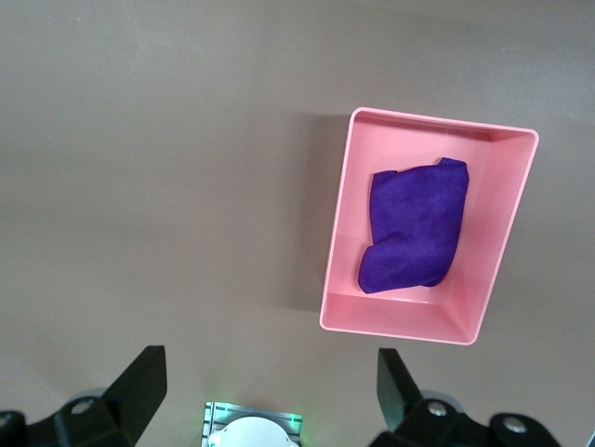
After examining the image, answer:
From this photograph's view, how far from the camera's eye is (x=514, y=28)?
50.5cm

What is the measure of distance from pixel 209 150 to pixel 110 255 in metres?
0.260

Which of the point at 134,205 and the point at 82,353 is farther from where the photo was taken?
the point at 82,353

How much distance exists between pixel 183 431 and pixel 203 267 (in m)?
0.377

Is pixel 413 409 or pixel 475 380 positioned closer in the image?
pixel 413 409

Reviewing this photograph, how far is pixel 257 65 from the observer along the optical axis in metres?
0.526

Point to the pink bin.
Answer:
[339, 234]

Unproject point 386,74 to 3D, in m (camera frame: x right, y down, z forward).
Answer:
(0.127, -0.220, 0.526)

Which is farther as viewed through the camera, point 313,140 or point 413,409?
point 313,140

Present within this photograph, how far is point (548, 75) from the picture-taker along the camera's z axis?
1.711 ft

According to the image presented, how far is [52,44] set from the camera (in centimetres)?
52.4

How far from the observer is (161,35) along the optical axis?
20.35 inches

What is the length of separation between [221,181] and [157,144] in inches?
4.47

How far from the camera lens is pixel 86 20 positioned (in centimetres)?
51.3

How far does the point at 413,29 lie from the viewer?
50.8cm

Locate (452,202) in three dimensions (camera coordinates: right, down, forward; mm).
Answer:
(239, -35, 563)

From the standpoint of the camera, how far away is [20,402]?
2.372ft

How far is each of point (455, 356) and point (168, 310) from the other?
0.536 meters
